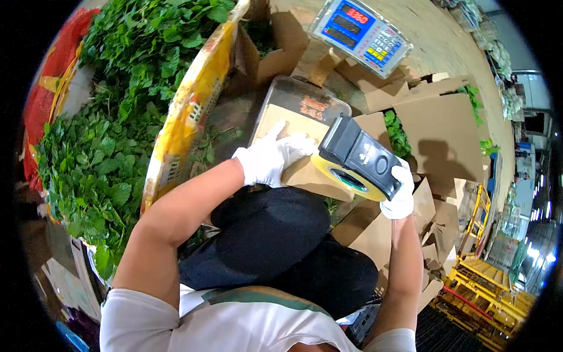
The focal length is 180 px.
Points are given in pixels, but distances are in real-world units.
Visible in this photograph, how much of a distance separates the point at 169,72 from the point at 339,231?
740mm

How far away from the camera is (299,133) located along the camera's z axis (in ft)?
1.205

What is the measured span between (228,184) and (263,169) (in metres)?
0.066

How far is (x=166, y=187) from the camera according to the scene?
34.5 cm

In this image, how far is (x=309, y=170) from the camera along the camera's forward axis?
38.0 cm

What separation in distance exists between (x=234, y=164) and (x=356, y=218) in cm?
54.9

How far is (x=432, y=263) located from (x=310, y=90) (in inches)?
40.34

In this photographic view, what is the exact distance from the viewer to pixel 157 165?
232 mm

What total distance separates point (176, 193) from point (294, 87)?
1.552 ft

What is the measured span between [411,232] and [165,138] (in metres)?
0.446

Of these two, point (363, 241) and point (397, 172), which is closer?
point (397, 172)

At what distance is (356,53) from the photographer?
33.4 cm

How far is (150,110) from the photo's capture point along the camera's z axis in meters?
0.310

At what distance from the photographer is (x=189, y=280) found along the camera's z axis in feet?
0.979

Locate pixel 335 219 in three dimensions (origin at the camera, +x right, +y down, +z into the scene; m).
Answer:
(0.199, 0.162, 0.715)

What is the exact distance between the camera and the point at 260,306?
0.177 meters

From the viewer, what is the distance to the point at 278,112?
0.351 metres

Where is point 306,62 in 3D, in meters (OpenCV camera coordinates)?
(0.073, -0.462, 0.594)

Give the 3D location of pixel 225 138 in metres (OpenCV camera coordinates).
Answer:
(-0.207, -0.141, 0.573)
